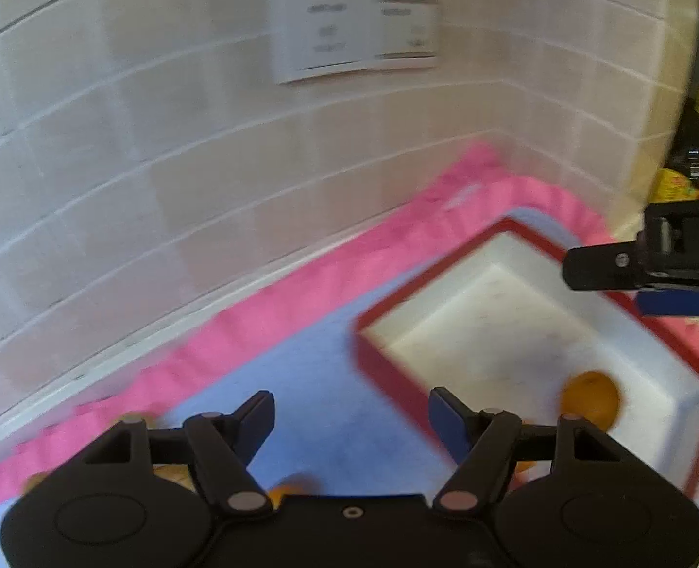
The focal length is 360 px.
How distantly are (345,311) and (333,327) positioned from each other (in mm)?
22

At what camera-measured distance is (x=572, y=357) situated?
1.004ft

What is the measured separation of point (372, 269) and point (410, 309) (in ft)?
0.259

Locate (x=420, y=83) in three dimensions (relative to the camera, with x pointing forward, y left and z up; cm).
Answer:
(33.5, -7.3, 21.1)

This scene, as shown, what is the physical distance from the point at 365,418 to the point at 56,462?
0.986ft

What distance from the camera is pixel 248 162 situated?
0.287 m

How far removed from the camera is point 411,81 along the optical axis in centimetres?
32.9

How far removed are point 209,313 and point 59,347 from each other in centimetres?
16.1

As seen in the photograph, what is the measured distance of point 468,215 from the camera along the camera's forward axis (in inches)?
17.04

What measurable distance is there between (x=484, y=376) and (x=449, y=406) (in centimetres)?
20.9

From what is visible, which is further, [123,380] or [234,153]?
[123,380]

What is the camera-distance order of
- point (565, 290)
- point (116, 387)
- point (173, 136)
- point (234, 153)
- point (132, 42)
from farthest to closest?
point (565, 290)
point (116, 387)
point (234, 153)
point (173, 136)
point (132, 42)

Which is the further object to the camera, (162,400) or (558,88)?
(558,88)

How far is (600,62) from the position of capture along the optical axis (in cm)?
27.5

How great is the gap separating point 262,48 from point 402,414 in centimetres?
30.9

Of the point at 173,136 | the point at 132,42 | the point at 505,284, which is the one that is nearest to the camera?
the point at 132,42

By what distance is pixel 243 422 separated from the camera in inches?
4.04

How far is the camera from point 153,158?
0.771 feet

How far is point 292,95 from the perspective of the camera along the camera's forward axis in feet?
0.892

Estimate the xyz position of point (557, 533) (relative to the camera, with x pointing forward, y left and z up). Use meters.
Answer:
(0.043, -0.035, -0.041)

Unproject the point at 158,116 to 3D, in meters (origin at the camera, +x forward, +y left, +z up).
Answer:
(0.218, 0.138, 0.123)

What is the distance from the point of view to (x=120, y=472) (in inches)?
2.32

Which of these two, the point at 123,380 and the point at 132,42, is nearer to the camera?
the point at 132,42
